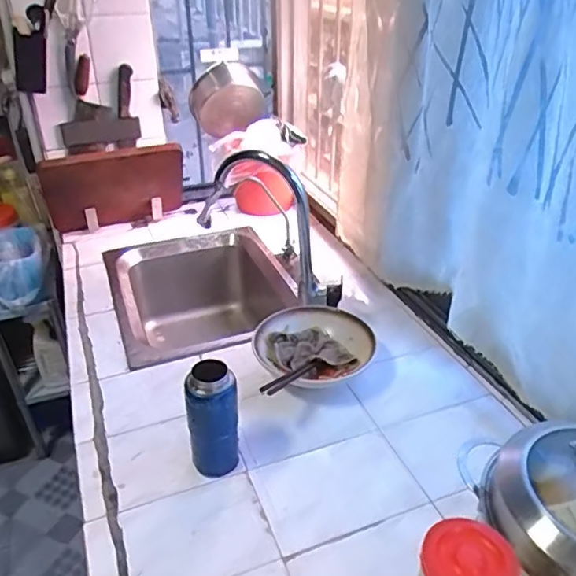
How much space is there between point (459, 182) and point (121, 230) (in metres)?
0.903

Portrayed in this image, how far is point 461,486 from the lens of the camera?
0.772 meters

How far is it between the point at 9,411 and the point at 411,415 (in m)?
1.250

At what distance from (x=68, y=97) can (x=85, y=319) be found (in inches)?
20.71

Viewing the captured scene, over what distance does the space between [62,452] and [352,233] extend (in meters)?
1.106

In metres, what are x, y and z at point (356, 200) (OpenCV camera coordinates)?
(0.146, -0.188, 1.183)

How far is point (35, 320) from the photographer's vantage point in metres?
1.444

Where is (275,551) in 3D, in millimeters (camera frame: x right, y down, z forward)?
(-16, 334, 701)

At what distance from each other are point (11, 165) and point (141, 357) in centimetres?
88.5

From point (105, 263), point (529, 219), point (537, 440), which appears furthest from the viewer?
point (105, 263)

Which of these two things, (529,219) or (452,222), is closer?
(529,219)

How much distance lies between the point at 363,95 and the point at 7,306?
99.1 cm

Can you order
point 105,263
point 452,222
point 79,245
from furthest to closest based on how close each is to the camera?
point 79,245
point 105,263
point 452,222

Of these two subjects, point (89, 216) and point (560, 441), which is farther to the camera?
point (89, 216)

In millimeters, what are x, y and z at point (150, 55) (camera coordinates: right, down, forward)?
(-424, -717, 1703)

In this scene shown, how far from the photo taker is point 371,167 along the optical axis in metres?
1.111

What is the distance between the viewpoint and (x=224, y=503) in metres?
0.758

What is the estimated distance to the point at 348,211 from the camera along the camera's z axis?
3.947ft

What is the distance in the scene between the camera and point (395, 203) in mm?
1027

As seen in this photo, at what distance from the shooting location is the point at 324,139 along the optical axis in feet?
4.991

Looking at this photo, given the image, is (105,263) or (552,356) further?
(105,263)

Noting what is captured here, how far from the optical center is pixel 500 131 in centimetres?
76.5

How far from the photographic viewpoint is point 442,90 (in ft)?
2.865
